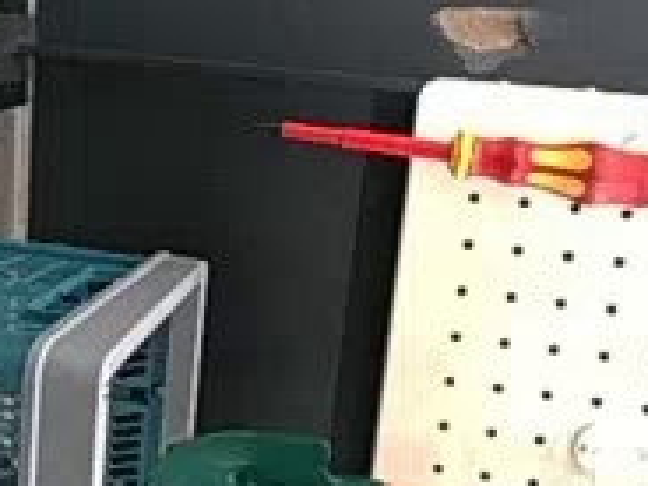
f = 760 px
| the surface at (188, 121) / the surface at (33, 283) distance | 18.6 cm |
| the surface at (505, 44) / the surface at (216, 29) distance | 19.0 cm |
| the surface at (216, 29) distance from viewpoint | 51.4 cm |
| the surface at (188, 121) distance from lens | 51.4 cm |
